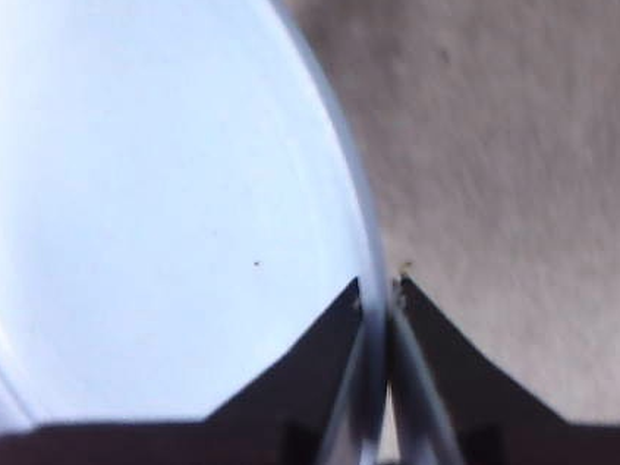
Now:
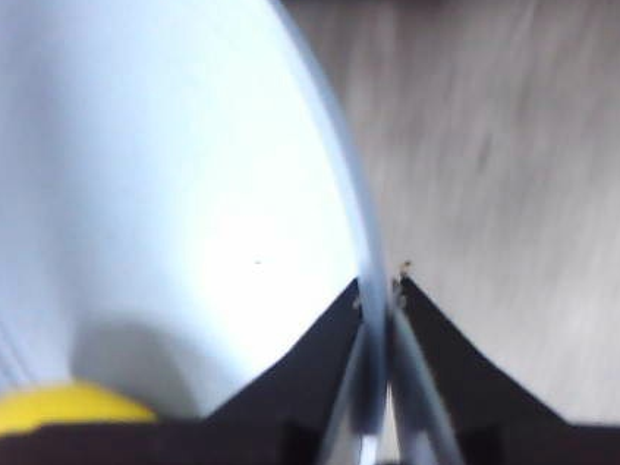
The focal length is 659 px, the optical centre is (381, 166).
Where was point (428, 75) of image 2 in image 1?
[407, 8]
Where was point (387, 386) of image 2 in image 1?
on the gripper
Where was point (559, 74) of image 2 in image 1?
[496, 1]
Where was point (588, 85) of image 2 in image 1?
[515, 8]
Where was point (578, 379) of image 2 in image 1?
[499, 218]
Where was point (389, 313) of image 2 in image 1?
on the gripper
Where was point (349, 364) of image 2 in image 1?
on the gripper
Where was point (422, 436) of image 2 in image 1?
on the gripper
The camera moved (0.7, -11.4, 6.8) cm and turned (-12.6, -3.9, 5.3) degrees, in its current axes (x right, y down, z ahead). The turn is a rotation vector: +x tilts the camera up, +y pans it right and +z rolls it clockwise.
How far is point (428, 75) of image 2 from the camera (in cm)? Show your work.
Same point in image 1: (407, 8)
Lens distortion: small
Corrected for the turn = (407, 8) rotated by (12.6, 3.9, -5.3) degrees = (433, -162)
Shift in y = -162 − 75 = -237 px
Pixels from centre = -162 − 166 = -328 px
Depth = (focal length × move down − pixels from centre × move ahead) ÷ shift = (659 × (-11.4) − (-328) × 6.8) ÷ (-237) = (-7512.6 − (-2230.4)) ÷ (-237) = -5282.2 ÷ (-237) = 22.3 cm
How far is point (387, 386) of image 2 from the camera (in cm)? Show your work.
Same point in image 1: it moves with the camera, so can't triangulate
Depth by eye ≈ 11.7 cm
